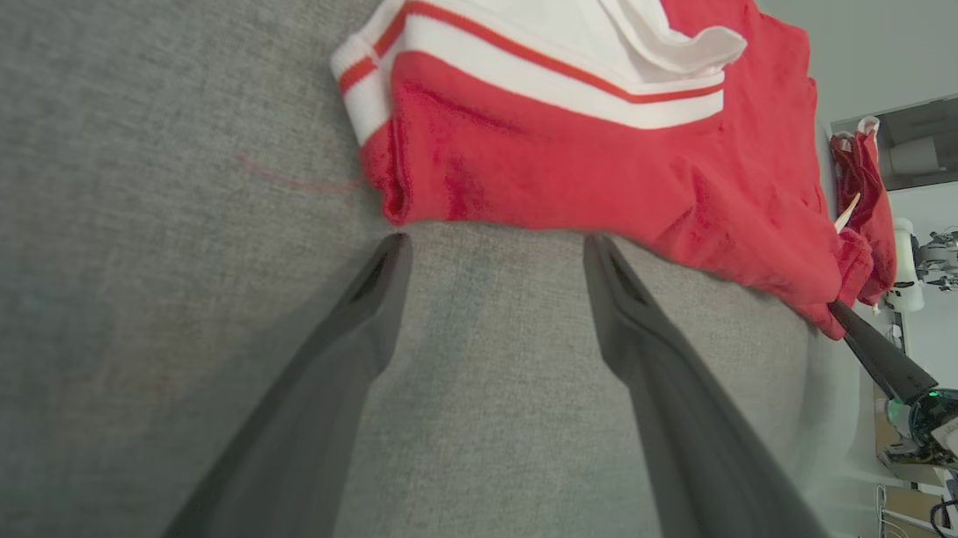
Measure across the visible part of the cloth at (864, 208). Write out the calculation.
True size ~ 19.0 cm
Endpoints: (854, 134), (877, 300)
Size in pixels = sqrt((877 - 854)**2 + (300 - 134)**2) = 168 px
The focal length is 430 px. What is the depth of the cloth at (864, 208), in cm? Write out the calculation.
Depth = focal length * true size / size in pixels = 430 * 19.0 / 168 = 48.6 cm
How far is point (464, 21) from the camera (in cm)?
10.4
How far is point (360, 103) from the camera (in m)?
0.095
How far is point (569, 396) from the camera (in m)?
0.150
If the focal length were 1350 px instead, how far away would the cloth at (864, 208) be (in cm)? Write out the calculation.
Depth = focal length * true size / size in pixels = 1350 * 19.0 / 168 = 152.7 cm
